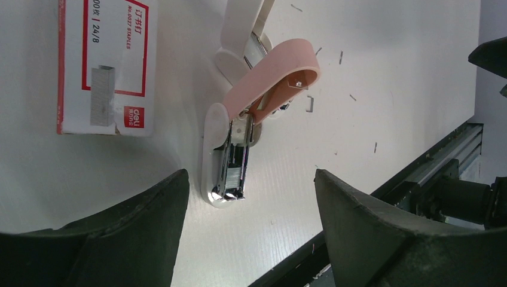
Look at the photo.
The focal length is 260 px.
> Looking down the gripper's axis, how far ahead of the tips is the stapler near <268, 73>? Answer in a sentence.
Only counting the approach direction, the stapler near <268, 73> is forward of the fingertip plane by 1.7 cm.
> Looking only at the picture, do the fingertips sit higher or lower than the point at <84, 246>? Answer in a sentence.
The fingertips are higher in the picture.
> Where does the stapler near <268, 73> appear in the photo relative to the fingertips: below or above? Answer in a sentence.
In the photo, the stapler near <268, 73> is above the fingertips.
